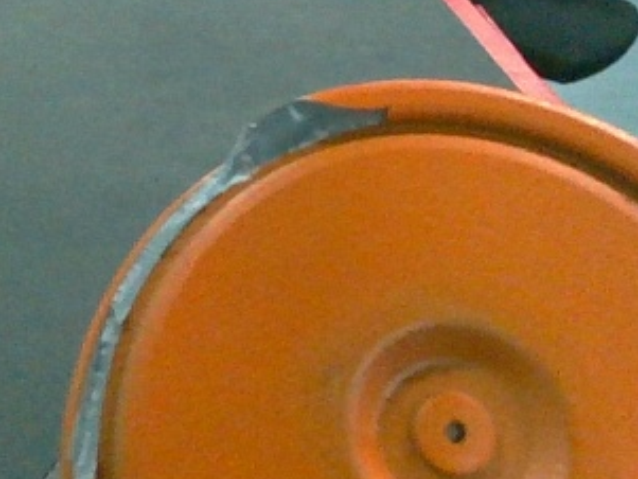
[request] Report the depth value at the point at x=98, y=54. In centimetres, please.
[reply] Approximately 74.0 cm
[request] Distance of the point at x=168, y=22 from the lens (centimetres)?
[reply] Approximately 82.0 cm
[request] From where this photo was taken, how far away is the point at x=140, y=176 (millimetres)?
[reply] Approximately 562 mm
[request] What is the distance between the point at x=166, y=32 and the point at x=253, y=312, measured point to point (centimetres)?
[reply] Approximately 76.2 cm
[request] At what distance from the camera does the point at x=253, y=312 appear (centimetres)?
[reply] Approximately 7.6 cm
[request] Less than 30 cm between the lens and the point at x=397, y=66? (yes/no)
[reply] No
